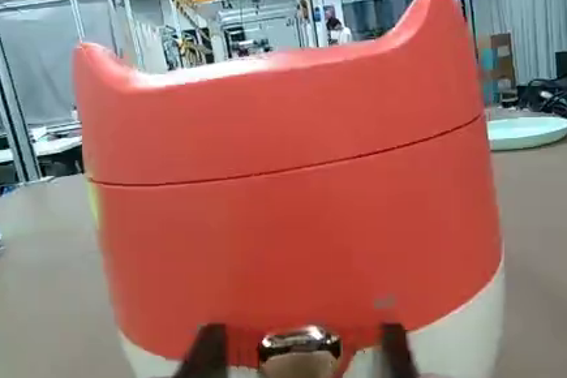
Input: Where does the lid at <290, 110> lie vertically with respect to the gripper's line of approach, according to the wrist camera? (Unit: m) Round it.
Output: 0.07 metres up
Input: Could you estimate how far the lid at <290, 110> is from the camera? (Unit: m) Round it.
Output: 0.14 metres
